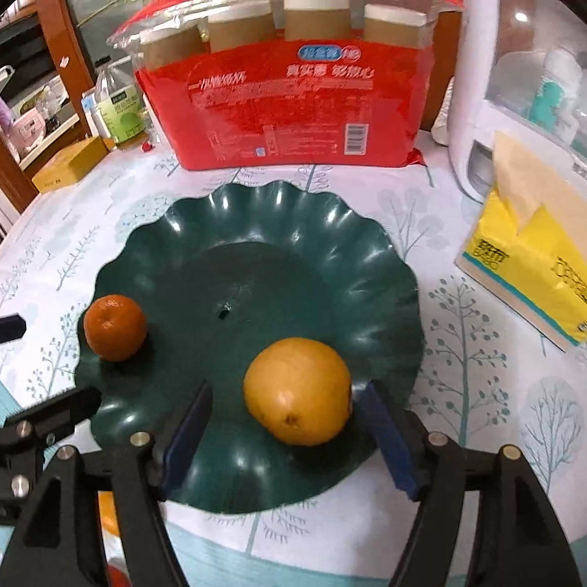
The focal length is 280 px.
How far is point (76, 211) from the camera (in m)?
0.301
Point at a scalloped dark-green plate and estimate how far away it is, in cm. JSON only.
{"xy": [237, 270], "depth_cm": 20.0}
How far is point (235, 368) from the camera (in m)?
0.165
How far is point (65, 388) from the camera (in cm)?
17.2
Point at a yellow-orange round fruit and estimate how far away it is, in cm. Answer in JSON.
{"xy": [298, 384], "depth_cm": 11.1}
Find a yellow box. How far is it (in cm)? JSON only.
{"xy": [77, 160], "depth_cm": 33.3}
